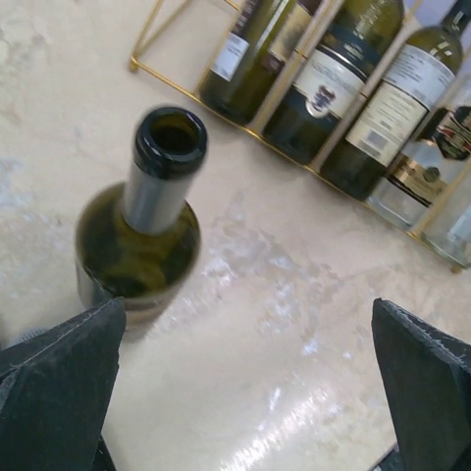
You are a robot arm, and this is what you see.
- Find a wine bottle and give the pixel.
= (x=142, y=222)
